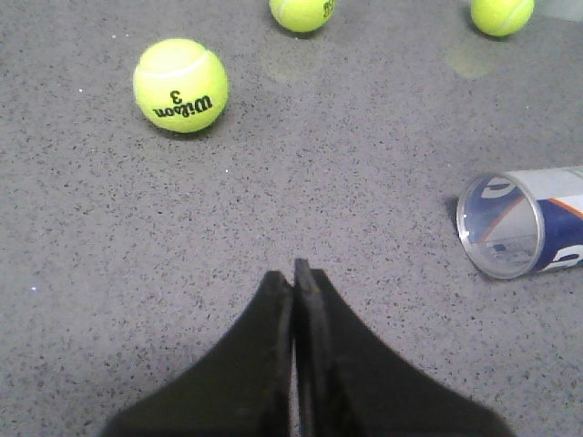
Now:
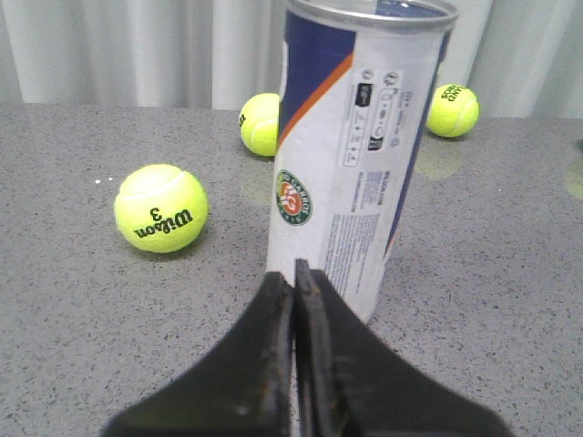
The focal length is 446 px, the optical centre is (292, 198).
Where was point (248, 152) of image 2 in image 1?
[274, 23]
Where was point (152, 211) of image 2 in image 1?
[172, 94]
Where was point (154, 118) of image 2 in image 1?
out of view
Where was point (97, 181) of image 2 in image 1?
[114, 36]
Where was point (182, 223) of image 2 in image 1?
[202, 109]
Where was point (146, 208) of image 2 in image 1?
[166, 89]
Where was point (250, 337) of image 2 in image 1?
on the gripper
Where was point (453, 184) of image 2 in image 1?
[482, 93]
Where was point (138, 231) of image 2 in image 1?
[156, 111]
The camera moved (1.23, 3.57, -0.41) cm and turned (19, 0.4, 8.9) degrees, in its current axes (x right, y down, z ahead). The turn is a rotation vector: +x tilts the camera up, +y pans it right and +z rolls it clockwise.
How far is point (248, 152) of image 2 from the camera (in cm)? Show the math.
Same point in image 1: (274, 23)
Lens distortion: small
Without the rotation = (274, 23) rotated by (-19, -0.4, -8.9) degrees = (258, 183)
Disparity in y = 183 - 152 = 31 px
Pixels from centre = 183 - 198 = -15 px
Depth = (focal length · move down - pixels from centre · move ahead) / disparity = (446 · 3.57 - (-15) · (-0.41)) / 31 = (1592.22 - 6.15) / 31 = 1586.07 / 31 = 51.2 cm
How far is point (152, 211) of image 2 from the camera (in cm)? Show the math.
Same point in image 1: (172, 94)
Lens distortion: small
Without the rotation = (172, 94) rotated by (-19, -0.4, -8.9) degrees = (167, 263)
Disparity in y = 263 - 211 = 52 px
Pixels from centre = 263 - 198 = 65 px
Depth = (focal length · move down - pixels from centre · move ahead) / disparity = (446 · 3.57 - 65 · (-0.41)) / 52 = (1592.22 - (-26.65)) / 52 = 1618.87 / 52 = 31.1 cm
